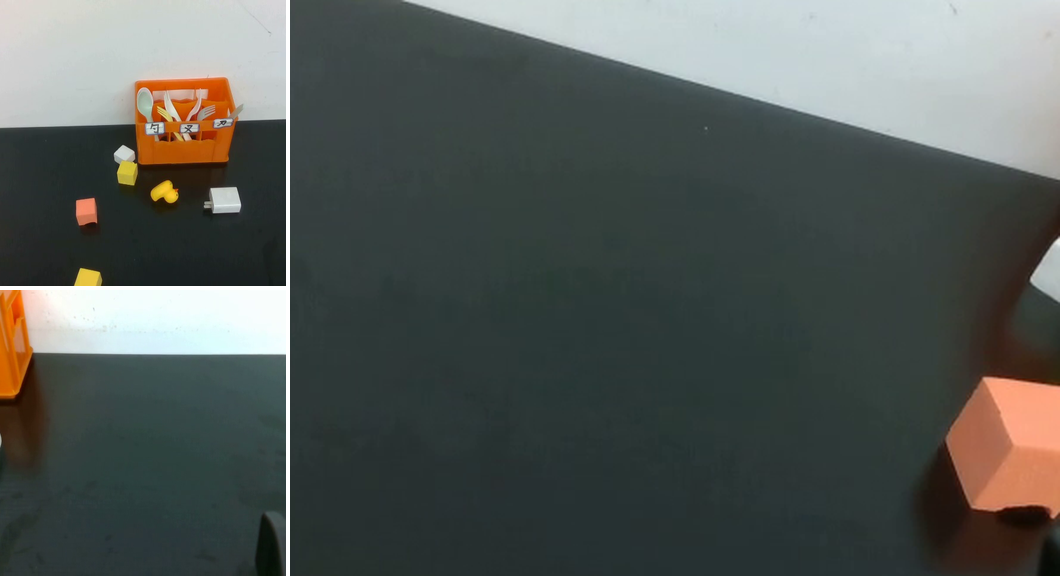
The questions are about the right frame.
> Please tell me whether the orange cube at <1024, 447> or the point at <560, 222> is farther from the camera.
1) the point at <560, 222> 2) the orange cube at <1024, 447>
1
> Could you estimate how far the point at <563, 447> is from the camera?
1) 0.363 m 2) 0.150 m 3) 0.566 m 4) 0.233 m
1
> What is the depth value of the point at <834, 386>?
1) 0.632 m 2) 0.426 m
2
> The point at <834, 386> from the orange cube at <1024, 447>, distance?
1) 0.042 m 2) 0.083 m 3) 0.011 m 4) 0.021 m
2
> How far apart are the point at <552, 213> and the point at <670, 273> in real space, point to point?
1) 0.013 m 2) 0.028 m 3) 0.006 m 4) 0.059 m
4
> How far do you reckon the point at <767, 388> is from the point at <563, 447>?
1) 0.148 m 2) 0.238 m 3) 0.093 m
3
